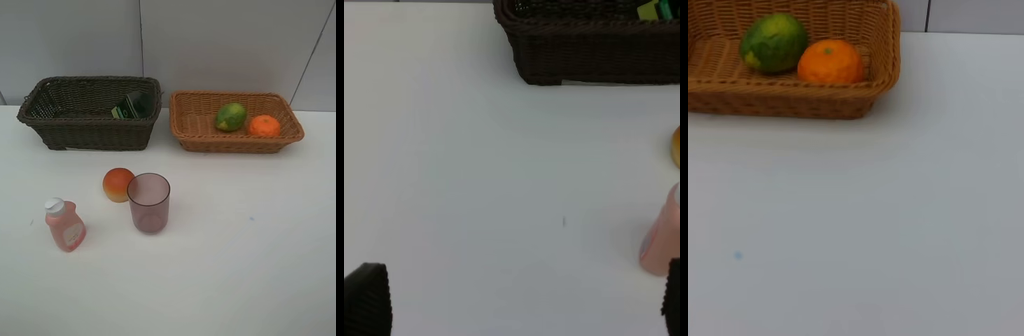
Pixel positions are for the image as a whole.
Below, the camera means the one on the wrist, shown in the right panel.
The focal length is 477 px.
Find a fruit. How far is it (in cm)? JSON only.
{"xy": [774, 42], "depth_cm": 55.4}
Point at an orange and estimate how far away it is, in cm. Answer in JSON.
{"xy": [830, 61], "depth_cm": 52.3}
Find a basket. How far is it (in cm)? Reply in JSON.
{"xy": [765, 99], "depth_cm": 52.2}
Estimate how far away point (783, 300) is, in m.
0.40
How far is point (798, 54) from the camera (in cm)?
57.3
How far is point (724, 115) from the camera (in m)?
0.57
